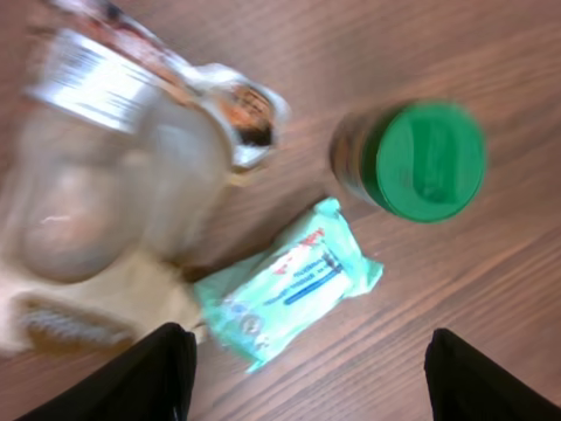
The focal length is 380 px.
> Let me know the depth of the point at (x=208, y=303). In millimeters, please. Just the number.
258
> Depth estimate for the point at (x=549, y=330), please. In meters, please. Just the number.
0.334
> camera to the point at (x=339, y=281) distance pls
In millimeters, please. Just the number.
258
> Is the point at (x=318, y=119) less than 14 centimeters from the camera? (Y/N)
N
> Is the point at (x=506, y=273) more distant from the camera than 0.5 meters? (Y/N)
N
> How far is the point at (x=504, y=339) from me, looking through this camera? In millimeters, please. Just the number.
328
